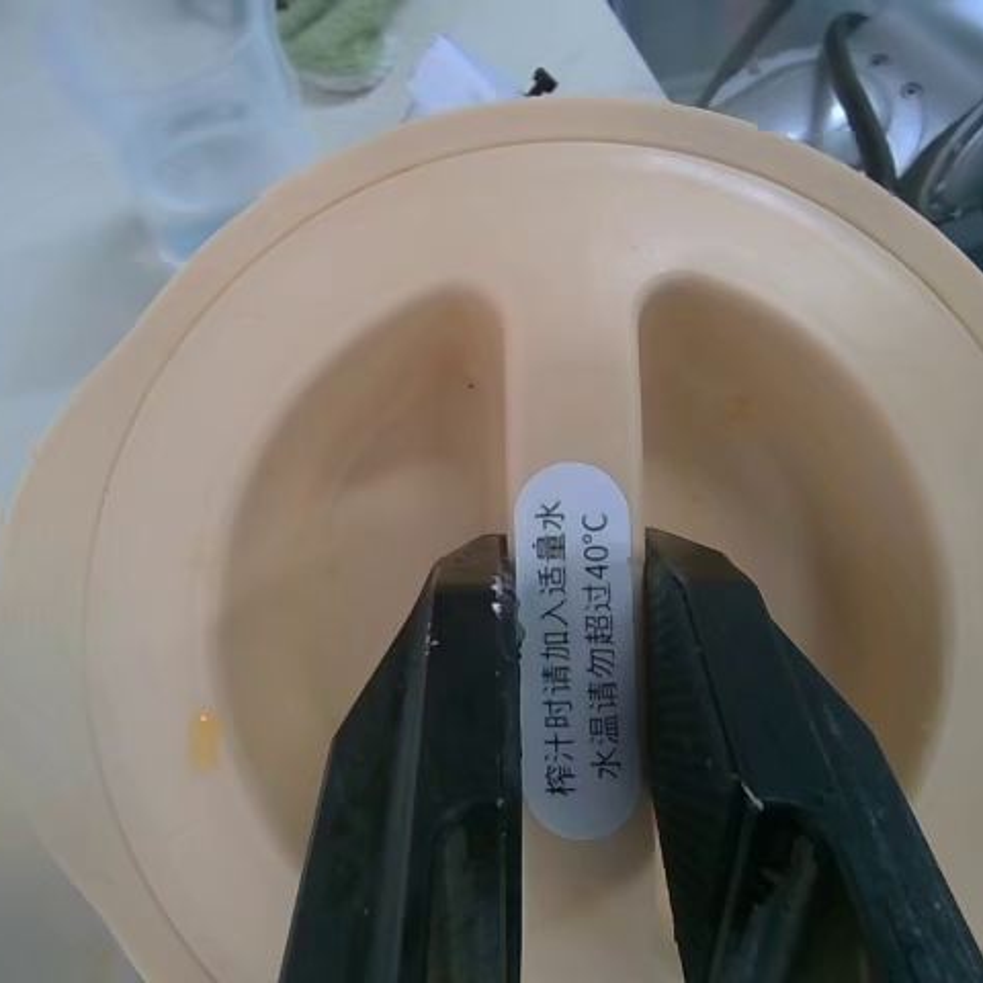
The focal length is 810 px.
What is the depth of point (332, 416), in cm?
11.1
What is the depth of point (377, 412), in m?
0.115
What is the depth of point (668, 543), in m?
0.093
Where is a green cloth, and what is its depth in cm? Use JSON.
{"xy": [328, 35], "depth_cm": 43.2}
